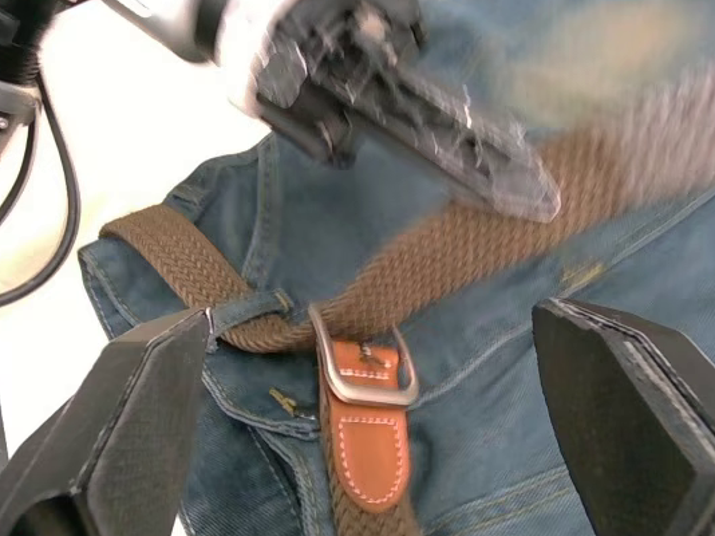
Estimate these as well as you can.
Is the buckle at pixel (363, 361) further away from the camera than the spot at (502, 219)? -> Yes.
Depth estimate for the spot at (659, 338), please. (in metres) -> 0.074 metres from the camera.
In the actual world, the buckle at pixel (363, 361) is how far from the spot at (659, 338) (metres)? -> Around 0.147 metres.
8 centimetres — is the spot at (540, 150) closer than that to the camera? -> No.
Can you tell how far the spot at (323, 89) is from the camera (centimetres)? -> The spot at (323, 89) sits about 17.2 centimetres away.
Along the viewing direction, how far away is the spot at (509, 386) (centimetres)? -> It's about 22.6 centimetres away.
